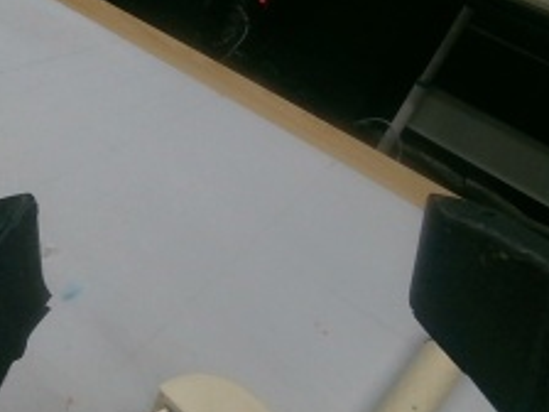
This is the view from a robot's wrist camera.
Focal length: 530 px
Let me know the depth of the surface at (302, 199).
Answer:
40.0 cm
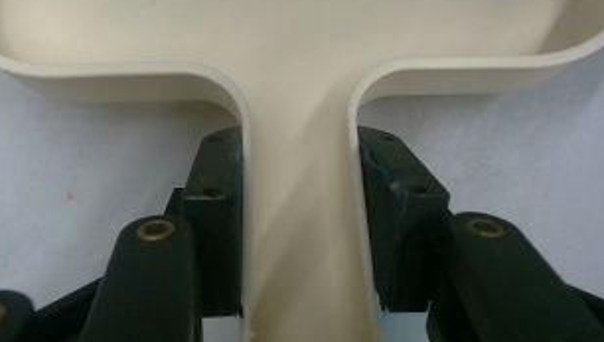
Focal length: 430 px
Let me know the depth of the surface at (350, 271).
Answer:
9.3 cm
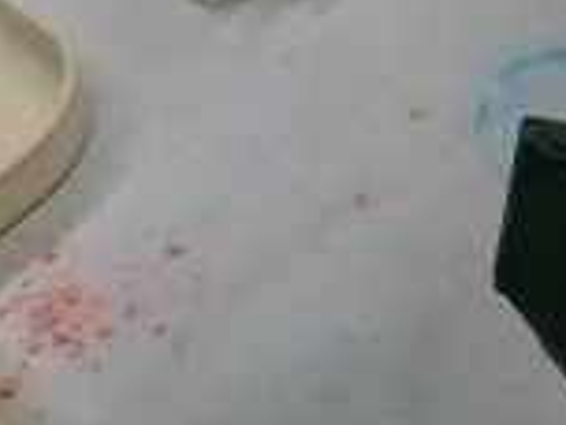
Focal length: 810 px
Let me know the depth of the surface at (39, 154).
Answer:
19.7 cm
